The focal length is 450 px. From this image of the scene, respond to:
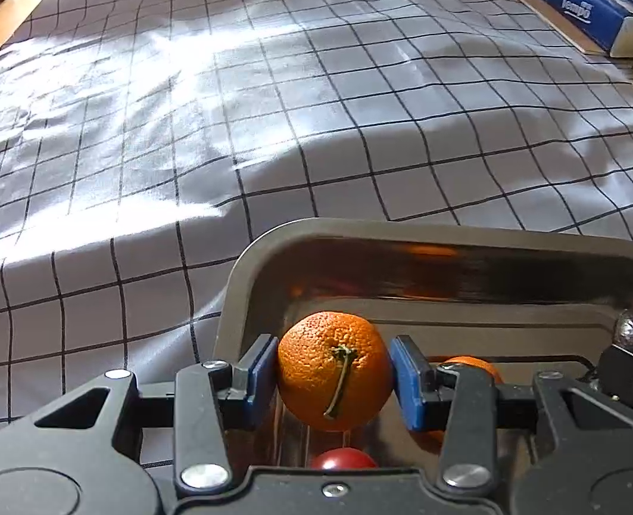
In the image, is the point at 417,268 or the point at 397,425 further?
the point at 417,268

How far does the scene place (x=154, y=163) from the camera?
0.28 m

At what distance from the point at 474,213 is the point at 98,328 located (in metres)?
0.23

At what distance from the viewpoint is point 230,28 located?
382 mm

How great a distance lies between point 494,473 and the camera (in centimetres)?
5.9

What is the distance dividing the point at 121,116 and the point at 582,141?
1.185 feet

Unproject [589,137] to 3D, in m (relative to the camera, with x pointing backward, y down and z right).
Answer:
(-0.293, -0.093, 0.213)

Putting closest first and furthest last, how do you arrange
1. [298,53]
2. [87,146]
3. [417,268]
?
[417,268]
[87,146]
[298,53]

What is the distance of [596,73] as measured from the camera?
34.5 cm

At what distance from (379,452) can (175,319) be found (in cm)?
12.4

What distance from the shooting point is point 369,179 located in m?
0.27

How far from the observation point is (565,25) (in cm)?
39.9

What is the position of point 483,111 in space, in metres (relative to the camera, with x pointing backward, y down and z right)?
(-0.290, -0.104, 0.118)

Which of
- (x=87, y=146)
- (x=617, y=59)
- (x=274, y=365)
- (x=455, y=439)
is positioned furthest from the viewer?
(x=617, y=59)

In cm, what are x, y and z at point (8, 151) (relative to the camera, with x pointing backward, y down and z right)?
(-30.8, -8.8, -26.7)

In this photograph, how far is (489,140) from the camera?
0.28 metres

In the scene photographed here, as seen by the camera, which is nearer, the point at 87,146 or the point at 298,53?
the point at 87,146

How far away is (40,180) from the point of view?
0.941 ft

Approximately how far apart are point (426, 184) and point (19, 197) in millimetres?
294

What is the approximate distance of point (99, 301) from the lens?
231 mm

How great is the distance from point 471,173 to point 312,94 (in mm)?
124

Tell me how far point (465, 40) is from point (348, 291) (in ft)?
0.86

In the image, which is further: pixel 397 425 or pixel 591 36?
pixel 591 36
